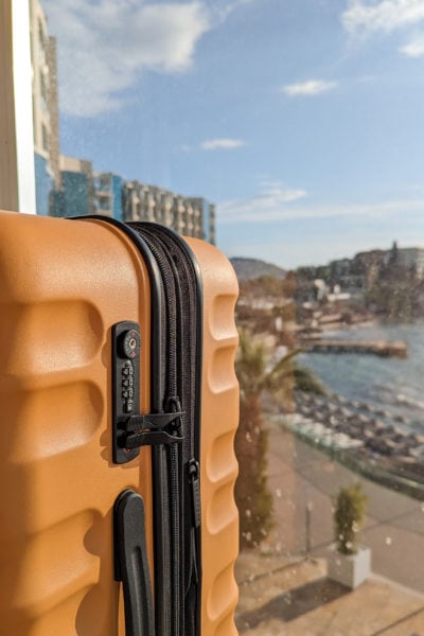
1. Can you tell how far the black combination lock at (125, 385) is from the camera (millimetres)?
686 mm.
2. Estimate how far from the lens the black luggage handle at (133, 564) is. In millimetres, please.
692 mm.
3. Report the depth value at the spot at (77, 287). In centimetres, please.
66.8 cm.
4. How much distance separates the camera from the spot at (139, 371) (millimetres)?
694 mm.
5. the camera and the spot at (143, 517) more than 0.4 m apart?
Yes.
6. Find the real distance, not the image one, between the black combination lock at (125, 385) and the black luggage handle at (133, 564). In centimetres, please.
13.6 cm.
